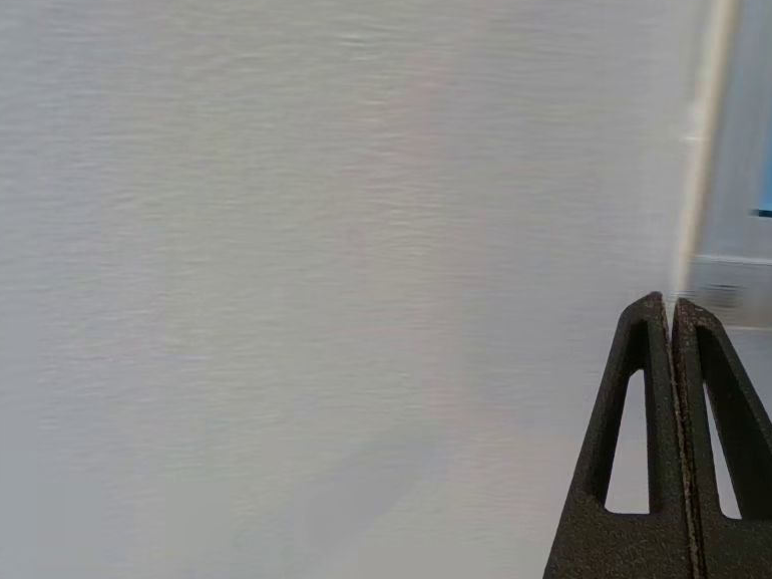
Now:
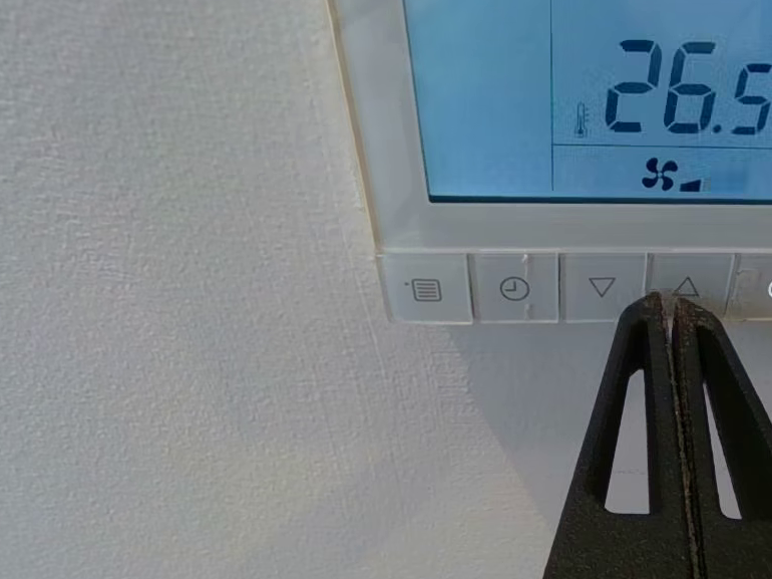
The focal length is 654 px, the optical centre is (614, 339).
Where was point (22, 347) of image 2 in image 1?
[315, 322]
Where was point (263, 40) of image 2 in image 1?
[615, 57]
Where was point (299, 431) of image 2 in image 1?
[534, 417]
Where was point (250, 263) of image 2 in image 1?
[540, 258]
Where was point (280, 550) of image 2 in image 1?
[482, 527]
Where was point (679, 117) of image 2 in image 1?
out of view
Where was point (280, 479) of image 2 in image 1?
[503, 460]
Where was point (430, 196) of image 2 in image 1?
[755, 210]
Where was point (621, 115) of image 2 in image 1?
out of view
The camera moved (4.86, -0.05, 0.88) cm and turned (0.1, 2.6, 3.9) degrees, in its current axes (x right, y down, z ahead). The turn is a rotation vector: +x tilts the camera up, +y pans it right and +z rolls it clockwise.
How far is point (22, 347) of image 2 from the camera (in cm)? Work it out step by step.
Match in image 1: (315, 322)
Lens distortion: small
With the camera's turn undone = (315, 322) rotated by (-0.1, -2.6, -3.9) degrees = (278, 345)
Disparity in x = 278 − 22 = 256 px
Pixels from centre = 278 − 614 = -336 px
Depth = (focal length × move right − pixels from centre × move ahead) ÷ disparity = (654 × 4.86 − (-336) × 0.88) ÷ 256 = (3178.44 − (-295.68)) ÷ 256 = 3474.12 ÷ 256 = 13.6 cm
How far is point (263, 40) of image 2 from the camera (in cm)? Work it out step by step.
Match in image 1: (615, 57)
Lens distortion: small
With the camera's turn undone = (615, 57) rotated by (-0.1, -2.6, -3.9) degrees = (566, 59)
Disparity in x = 566 − 263 = 303 px
Pixels from centre = 566 − 614 = -48 px
Depth = (focal length × move right − pixels from centre × move ahead) ÷ disparity = (654 × 4.86 − (-48) × 0.88) ÷ 303 = (3178.44 − (-42.24)) ÷ 303 = 3220.68 ÷ 303 = 10.6 cm
